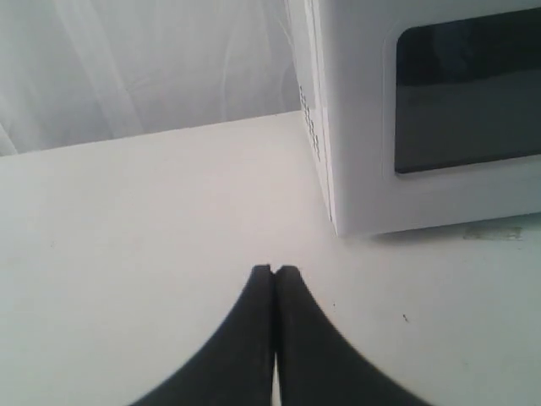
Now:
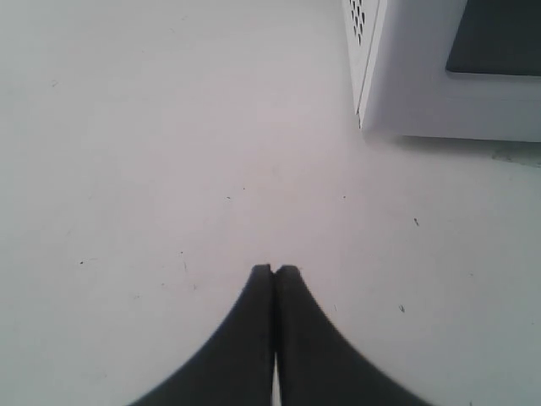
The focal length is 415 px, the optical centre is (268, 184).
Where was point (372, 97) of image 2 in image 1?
[338, 206]
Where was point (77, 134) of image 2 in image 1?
[74, 290]
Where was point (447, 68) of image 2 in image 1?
[396, 171]
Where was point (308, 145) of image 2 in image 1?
[291, 259]
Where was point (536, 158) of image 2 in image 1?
[504, 232]
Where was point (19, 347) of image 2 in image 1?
out of view
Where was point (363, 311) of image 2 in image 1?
out of view
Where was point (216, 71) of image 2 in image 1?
[198, 201]
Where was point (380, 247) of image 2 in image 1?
[374, 353]
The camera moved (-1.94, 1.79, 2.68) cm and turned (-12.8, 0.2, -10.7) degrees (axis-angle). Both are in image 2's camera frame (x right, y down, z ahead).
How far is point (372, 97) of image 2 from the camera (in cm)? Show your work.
Match in image 1: (338, 206)
Lens distortion: small
With the camera's turn undone = (338, 206) rotated by (12.8, -0.2, 10.7) degrees = (341, 126)
Disparity in x = 341 - 372 = -31 px
Pixels from centre = 341 - 268 = 73 px
Depth = (focal length × move right - pixels from centre × move ahead) / disparity = (415 × (-1.94) - 73 × 2.68) / (-31) = (-805.1 - 195.64) / (-31) = -1000.74 / (-31) = 32.3 cm
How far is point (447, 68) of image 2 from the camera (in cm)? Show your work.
Match in image 1: (396, 171)
Lens distortion: small
With the camera's turn undone = (396, 171) rotated by (12.8, -0.2, 10.7) degrees = (407, 102)
Disparity in x = 407 - 447 = -40 px
Pixels from centre = 407 - 268 = 139 px
Depth = (focal length × move right - pixels from centre × move ahead) / disparity = (415 × (-1.94) - 139 × 2.68) / (-40) = (-805.1 - 372.52) / (-40) = -1177.62 / (-40) = 29.4 cm
